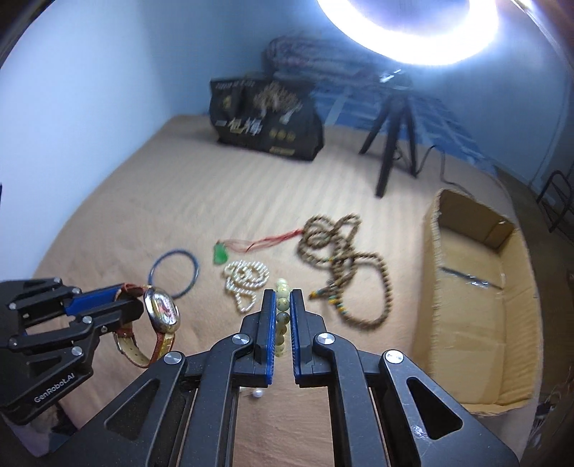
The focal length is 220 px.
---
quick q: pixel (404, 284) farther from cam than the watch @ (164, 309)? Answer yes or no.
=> yes
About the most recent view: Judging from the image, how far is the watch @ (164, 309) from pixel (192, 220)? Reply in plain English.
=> Looks like 21.1 cm.
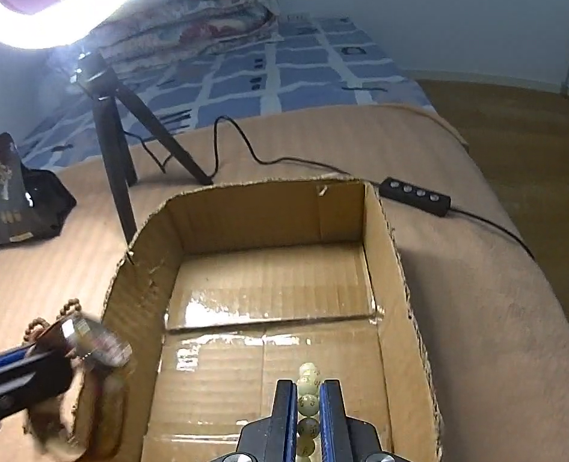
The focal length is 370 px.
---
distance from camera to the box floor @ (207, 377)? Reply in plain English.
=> Approximately 22.6 cm.
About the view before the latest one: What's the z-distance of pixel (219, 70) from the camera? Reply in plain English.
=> 64.3 cm, roughly.
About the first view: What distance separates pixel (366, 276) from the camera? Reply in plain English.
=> 23.3 cm, roughly.
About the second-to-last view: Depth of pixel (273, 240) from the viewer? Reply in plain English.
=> 27.2 cm.
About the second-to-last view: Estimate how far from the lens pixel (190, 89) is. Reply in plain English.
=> I'd estimate 57.0 cm.
